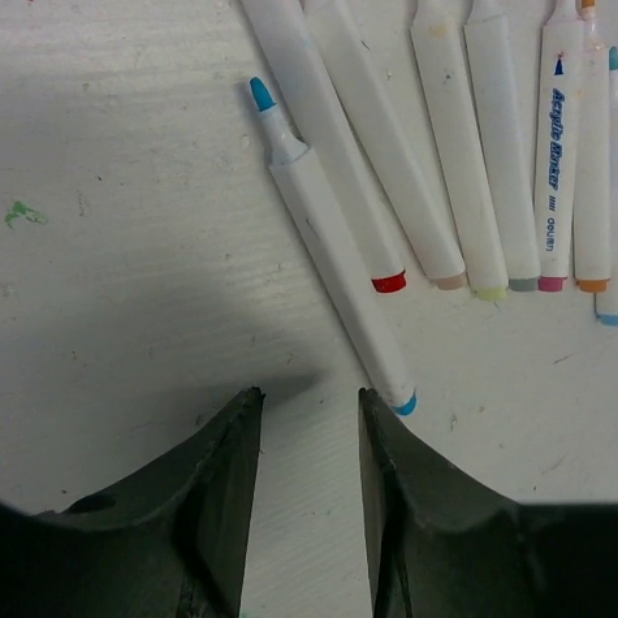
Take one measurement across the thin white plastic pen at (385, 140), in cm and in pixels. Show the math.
Actual size ≈ 1.2 cm
Opposite edges: (366, 149), (405, 131)
Apparent size = √((405 - 366)² + (149 - 131)²) = 43 px
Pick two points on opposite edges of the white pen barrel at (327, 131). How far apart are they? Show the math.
Actual size ≈ 1.2 cm
Opposite edges: (306, 141), (348, 123)
Apparent size = √((348 - 306)² + (141 - 123)²) = 46 px
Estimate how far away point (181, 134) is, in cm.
12.1
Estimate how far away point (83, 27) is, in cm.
10.6
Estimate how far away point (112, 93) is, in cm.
11.2
